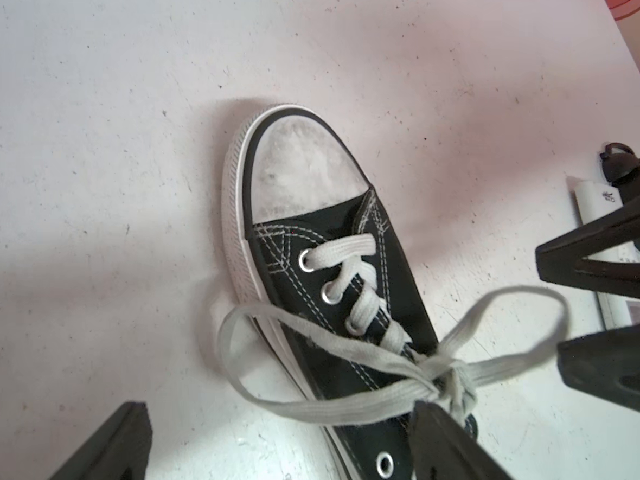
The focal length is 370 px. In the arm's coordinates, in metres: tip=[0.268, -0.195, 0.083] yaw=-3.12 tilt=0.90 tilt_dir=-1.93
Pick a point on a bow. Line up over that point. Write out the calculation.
Bow: at (452, 374)
Going straight down, the gripper lands at: (208, 400)
Gap right in the picture ≈ 0.086 m
Gap up in the picture ≈ 0.010 m
Picture right, in the arm's axes = (cos(yaw), sin(yaw)) = (cos(-3.12), sin(-3.12)) = (-1.000, -0.022)
Picture up, in the arm's axes = (-sin(yaw), cos(yaw)) = (0.022, -1.000)
Move = gap right × picture right + gap up × picture up = 0.086 × (-1.000, -0.022) + 0.010 × (0.022, -1.000) = (-0.086, -0.012) m
Target = tip + move = (0.268, -0.195) + (-0.086, -0.012) = (0.182, -0.207) m
Distance to move = √((-0.086)² + (-0.012)²) = 0.087 m
Lined up before moving (within 0.02 m)? 0.087 ≥ 0.02, so no
